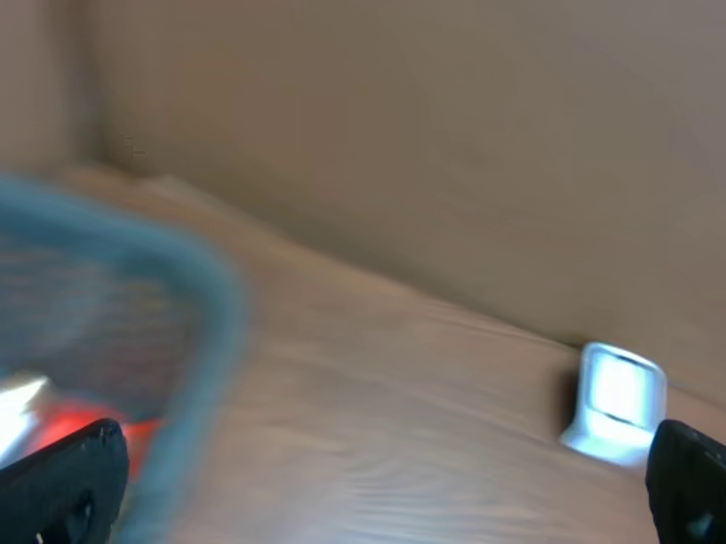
What distance lies between the grey basket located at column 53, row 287 and the tips of the gripper in cm? Return JSON.
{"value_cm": 33.9}
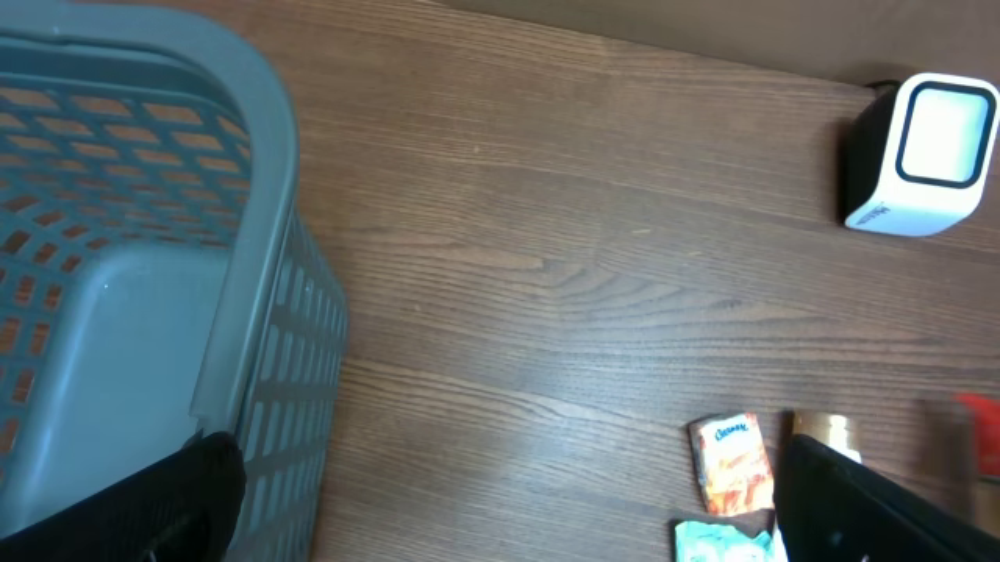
What distance lies between the grey plastic basket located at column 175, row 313 and the tips of the gripper in cm? Return JSON.
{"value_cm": 42.9}
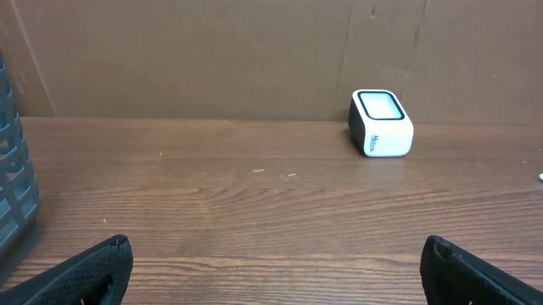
What distance lies between the grey plastic lattice basket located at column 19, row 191 and the tips of the gripper in cm? Return JSON.
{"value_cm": 30.2}
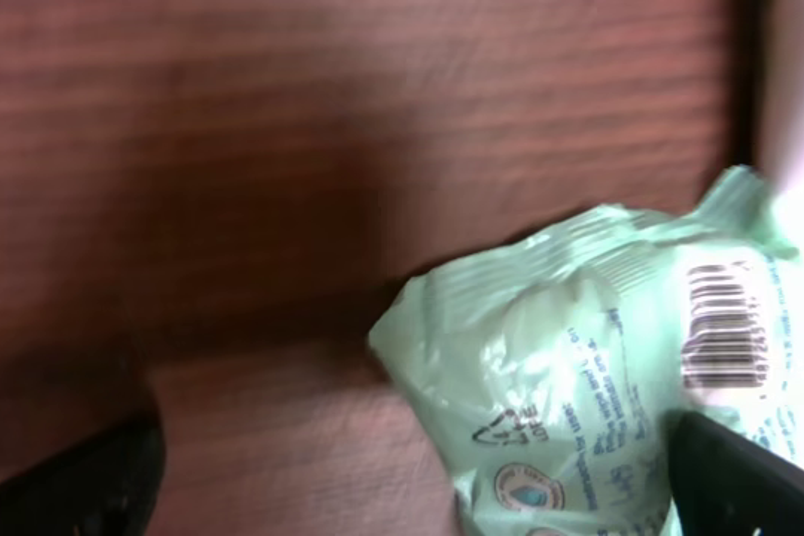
What distance lies between the teal pack and the tips of the gripper in cm? Return JSON.
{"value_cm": 4.4}
